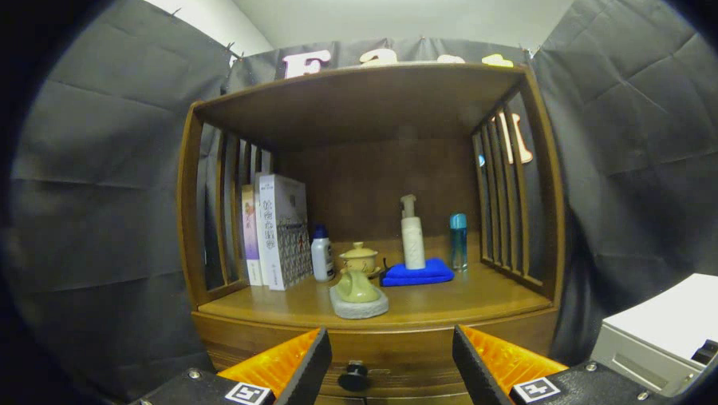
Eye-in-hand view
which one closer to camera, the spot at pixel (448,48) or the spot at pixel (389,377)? The spot at pixel (389,377).
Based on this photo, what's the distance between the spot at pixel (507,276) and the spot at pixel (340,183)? 46.4 centimetres.
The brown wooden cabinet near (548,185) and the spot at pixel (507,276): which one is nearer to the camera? The brown wooden cabinet near (548,185).
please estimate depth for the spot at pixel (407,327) 27.9 centimetres.
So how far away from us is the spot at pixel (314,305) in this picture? 37.6 centimetres.
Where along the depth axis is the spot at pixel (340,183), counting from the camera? 66.7 centimetres.
